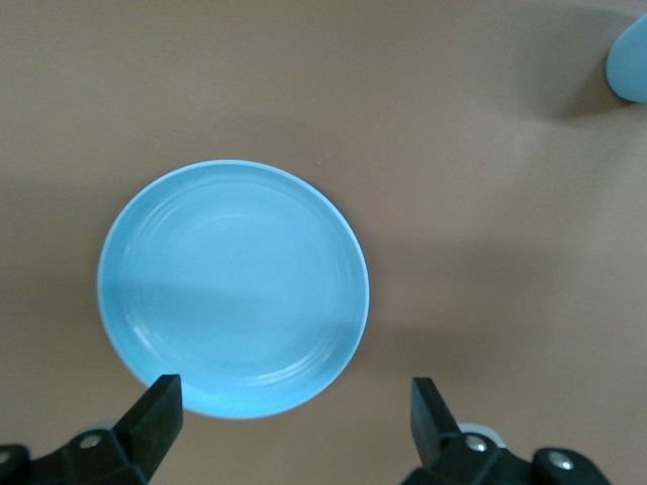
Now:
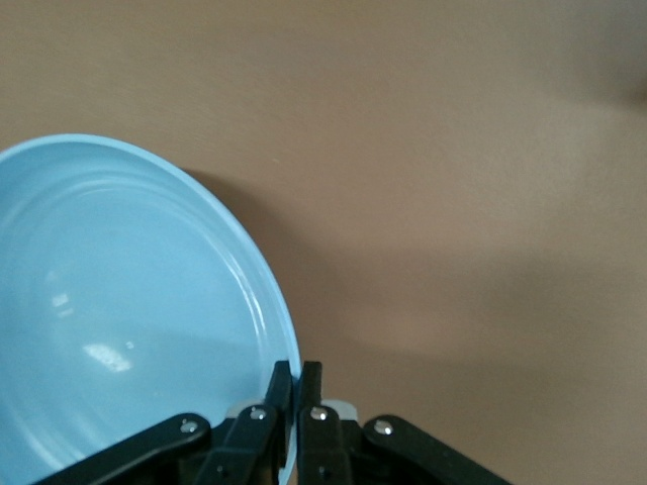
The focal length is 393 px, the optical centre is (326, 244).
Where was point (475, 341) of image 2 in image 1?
[457, 283]
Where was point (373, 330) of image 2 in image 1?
[387, 278]
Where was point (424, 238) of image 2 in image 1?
[420, 214]
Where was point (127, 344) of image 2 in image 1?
[220, 292]
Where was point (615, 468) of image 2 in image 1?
[553, 368]
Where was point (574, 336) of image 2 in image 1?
[524, 278]
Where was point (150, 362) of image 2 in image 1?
[235, 304]
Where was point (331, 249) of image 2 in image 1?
[357, 222]
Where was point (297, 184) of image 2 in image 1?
[334, 179]
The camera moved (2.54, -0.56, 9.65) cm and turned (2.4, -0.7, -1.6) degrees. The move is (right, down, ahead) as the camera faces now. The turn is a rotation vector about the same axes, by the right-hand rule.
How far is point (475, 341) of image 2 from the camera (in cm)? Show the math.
In image 1: (457, 283)
Lens distortion: small
With the camera's turn undone = (457, 283) rotated by (-2.4, 0.7, 1.6) degrees = (462, 304)
Parallax in y = 304 − 341 = -37 px
Pixels from centre = 304 − 244 = 60 px
Depth = (focal length × move down − pixels from centre × move ahead) / parallax = (393 × (-0.56) − 60 × 9.65) / (-37) = (-220.08 − 579) / (-37) = -799.08 / (-37) = 21.6 cm
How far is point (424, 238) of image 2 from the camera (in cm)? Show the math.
In image 1: (420, 214)
Lens distortion: small
With the camera's turn undone = (420, 214) rotated by (-2.4, 0.7, 1.6) degrees = (425, 233)
Parallax in y = 233 − 238 = -5 px, too small to triangulate
Depth ≈ 20.4 cm
